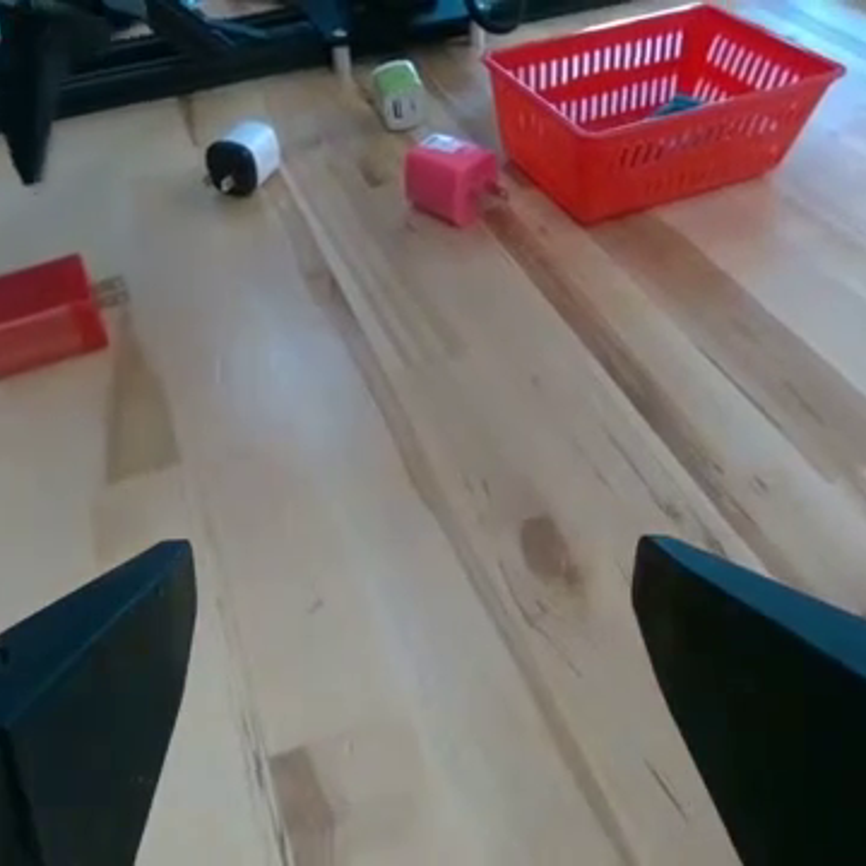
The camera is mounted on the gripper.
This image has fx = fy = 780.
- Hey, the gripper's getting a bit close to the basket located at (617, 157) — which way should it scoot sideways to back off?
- left
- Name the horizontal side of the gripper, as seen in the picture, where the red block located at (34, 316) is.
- left
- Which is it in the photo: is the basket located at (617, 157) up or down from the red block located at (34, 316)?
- up
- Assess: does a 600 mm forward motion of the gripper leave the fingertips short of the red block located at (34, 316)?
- no
